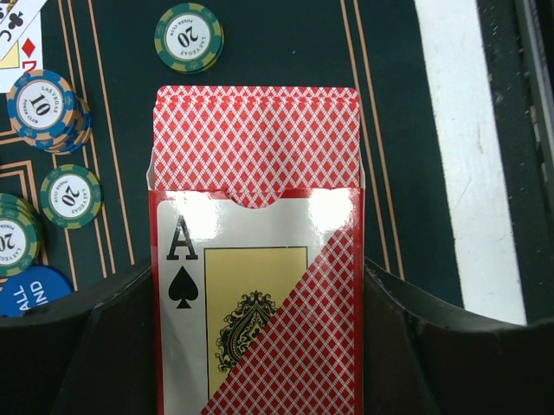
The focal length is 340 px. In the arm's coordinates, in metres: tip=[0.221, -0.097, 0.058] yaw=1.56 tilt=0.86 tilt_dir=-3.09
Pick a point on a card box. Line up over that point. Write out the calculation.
Card box: pixel (260, 294)
Spot straight below the gripper: (274, 237)
Error right in the image ≈ 0.005 m, after correcting for the viewing angle (in raw pixels, the point is left of the landing spot)
Error up in the image ≈ -0.006 m
Image right, in the arm's axes = (cos(yaw), sin(yaw)) = (cos(1.56), sin(1.56)) = (0.011, 1.000)
Image up, in the arm's axes = (-sin(yaw), cos(yaw)) = (-1.000, 0.011)
Move = error right * image right + error up * image up = 0.005 * (0.011, 1.000) + (-0.006) * (-1.000, 0.011) = (0.006, 0.005) m
Goal = tip + move = (0.221, -0.097) + (0.006, 0.005) = (0.227, -0.092) m
Distance to move = sqrt(0.006^2 + 0.005^2) = 0.008 m
Already lined up (within 0.02 m)? 0.008 < 0.02, so yes
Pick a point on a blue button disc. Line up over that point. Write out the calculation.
Blue button disc: pixel (35, 291)
Spot straight below the gripper: (274, 237)
Error right in the image ≈ -0.148 m
Error up in the image ≈ -0.036 m
Image right, in the arm's axes = (cos(yaw), sin(yaw)) = (cos(1.56), sin(1.56)) = (0.011, 1.000)
Image up, in the arm's axes = (-sin(yaw), cos(yaw)) = (-1.000, 0.011)
Move = error right * image right + error up * image up = -0.148 * (0.011, 1.000) + (-0.036) * (-1.000, 0.011) = (0.034, -0.148) m
Goal = tip + move = (0.221, -0.097) + (0.034, -0.148) = (0.255, -0.245) m
Distance to move = sqrt(0.034^2 + (-0.148)^2) = 0.152 m
Already lined up (within 0.02 m)? 0.152 >= 0.02, so no
